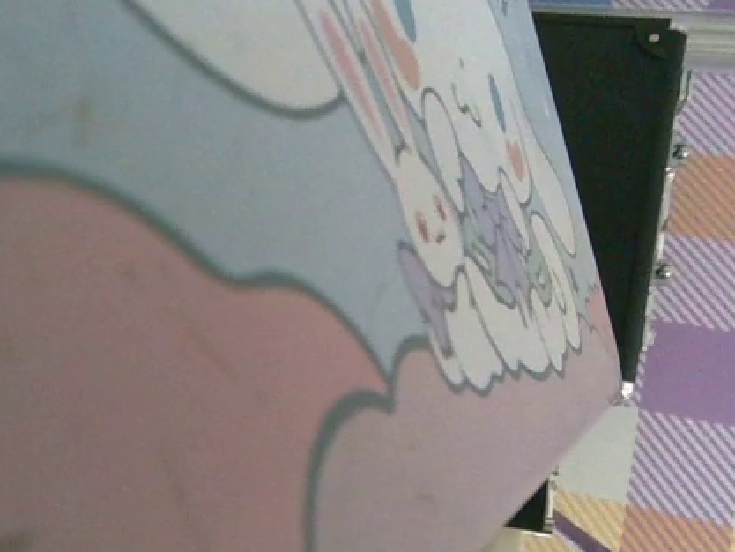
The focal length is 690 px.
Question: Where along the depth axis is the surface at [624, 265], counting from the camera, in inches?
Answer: About 20.6 inches

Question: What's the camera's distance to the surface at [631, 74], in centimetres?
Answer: About 55.5 centimetres

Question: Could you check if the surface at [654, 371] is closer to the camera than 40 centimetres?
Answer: No

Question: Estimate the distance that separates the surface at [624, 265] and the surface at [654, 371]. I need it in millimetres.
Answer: About 197 millimetres

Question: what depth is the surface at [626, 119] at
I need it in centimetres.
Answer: About 54.7 centimetres

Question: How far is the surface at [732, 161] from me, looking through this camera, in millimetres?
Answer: About 720 millimetres

